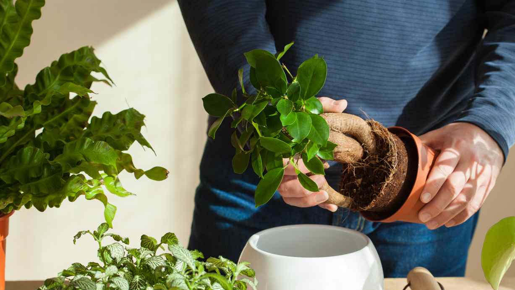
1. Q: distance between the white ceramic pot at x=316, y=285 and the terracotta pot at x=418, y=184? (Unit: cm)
21.3 cm
